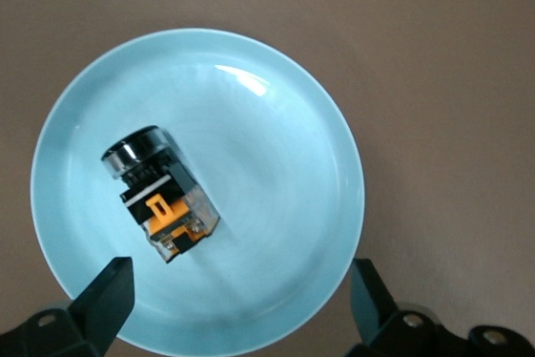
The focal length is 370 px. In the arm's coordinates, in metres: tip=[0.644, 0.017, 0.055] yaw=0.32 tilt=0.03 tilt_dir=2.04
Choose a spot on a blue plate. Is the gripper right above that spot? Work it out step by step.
Blue plate: pixel (263, 136)
Where the gripper would land: (248, 238)
Error right in the image ≈ 0.011 m
Error up in the image ≈ 0.061 m
Image right, in the arm's axes = (cos(yaw), sin(yaw)) = (cos(0.32), sin(0.32)) = (0.949, 0.315)
Image up, in the arm's axes = (-sin(yaw), cos(yaw)) = (-0.315, 0.949)
Move = error right · image right + error up · image up = 0.011 · (0.949, 0.315) + 0.061 · (-0.315, 0.949) = (-0.009, 0.061) m
Target = tip + move = (0.644, 0.017) + (-0.009, 0.061) = (0.635, 0.078) m
Length of the move = √((-0.009)² + 0.061²) = 0.062 m
Lined up (within 0.02 m)? 0.062 ≥ 0.02, so no
